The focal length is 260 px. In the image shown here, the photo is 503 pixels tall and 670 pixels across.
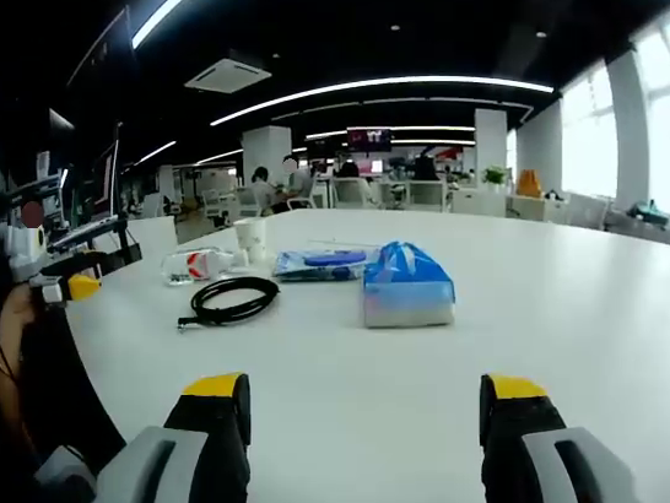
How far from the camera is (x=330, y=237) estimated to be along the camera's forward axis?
73.2 cm

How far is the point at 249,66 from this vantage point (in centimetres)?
300.1

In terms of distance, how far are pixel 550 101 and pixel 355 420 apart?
600.8 centimetres

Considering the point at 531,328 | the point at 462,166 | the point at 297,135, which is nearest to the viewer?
the point at 531,328

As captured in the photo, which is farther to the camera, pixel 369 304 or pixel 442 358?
pixel 369 304

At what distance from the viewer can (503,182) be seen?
309.9 cm

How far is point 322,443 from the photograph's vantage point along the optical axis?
141 millimetres

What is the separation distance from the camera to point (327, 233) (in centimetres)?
77.7

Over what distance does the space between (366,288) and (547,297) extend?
0.292m

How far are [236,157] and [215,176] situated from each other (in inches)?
25.70

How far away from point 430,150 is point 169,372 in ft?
19.668

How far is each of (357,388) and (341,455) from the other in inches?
2.67

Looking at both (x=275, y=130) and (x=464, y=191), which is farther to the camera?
(x=275, y=130)

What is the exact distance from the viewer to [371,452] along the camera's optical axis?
13.1 cm

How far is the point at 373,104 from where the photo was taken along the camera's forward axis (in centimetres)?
508.0

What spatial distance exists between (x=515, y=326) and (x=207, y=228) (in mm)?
5100

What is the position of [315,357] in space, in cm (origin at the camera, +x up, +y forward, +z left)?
(-10.3, 23.7, 2.0)

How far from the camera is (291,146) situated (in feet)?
18.578

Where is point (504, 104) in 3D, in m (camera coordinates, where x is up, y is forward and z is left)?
(3.166, 3.937, -3.467)

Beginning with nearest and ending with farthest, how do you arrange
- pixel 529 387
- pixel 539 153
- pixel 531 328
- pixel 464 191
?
1. pixel 529 387
2. pixel 531 328
3. pixel 464 191
4. pixel 539 153

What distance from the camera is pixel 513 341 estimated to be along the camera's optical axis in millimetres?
218

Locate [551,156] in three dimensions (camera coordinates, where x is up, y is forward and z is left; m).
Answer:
(1.820, 3.264, -3.885)

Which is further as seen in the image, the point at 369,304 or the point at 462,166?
the point at 462,166
